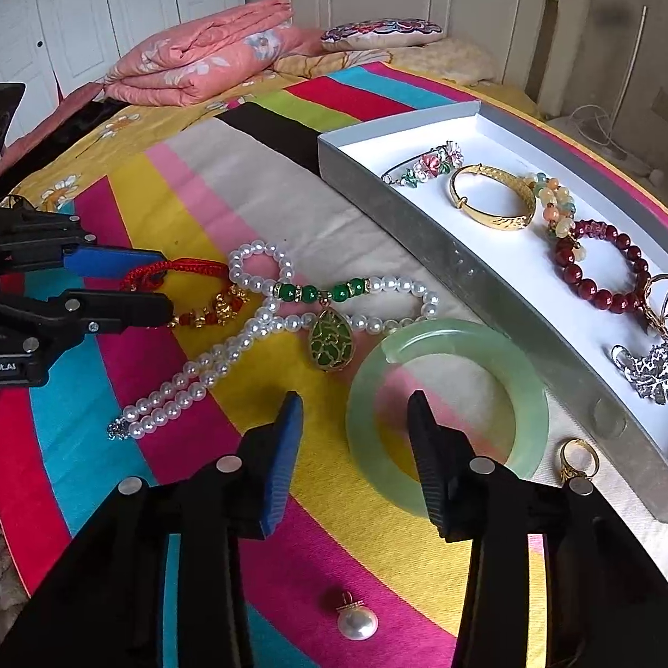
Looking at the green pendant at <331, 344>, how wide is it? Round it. Approximately 2 centimeters
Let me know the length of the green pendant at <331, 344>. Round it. Approximately 3 centimeters
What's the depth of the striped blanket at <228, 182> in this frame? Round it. Approximately 22 centimeters
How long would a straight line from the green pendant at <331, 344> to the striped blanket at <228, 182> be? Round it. Approximately 16 centimeters
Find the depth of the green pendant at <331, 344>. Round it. Approximately 14 centimeters
